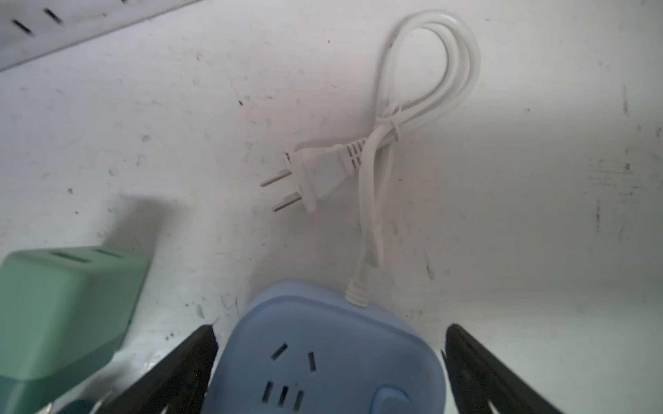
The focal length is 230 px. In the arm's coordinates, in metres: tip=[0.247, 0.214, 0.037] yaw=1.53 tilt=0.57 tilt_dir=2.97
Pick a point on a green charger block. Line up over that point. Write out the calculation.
Green charger block: at (65, 304)
Spot straight below the gripper: (323, 309)
Error right in the image ~ -0.091 m
Error up in the image ~ 0.017 m
Image right, in the arm's axes = (cos(yaw), sin(yaw)) = (cos(1.53), sin(1.53)) = (0.041, 0.999)
Image up, in the arm's axes = (-sin(yaw), cos(yaw)) = (-0.999, 0.041)
Move = error right * image right + error up * image up = -0.091 * (0.041, 0.999) + 0.017 * (-0.999, 0.041) = (-0.021, -0.090) m
New position = tip + move = (0.247, 0.214) + (-0.021, -0.090) = (0.226, 0.124) m
Distance to move = sqrt((-0.021)**2 + (-0.090)**2) = 0.092 m
Already lined up (within 0.02 m)? 0.092 >= 0.02, so no
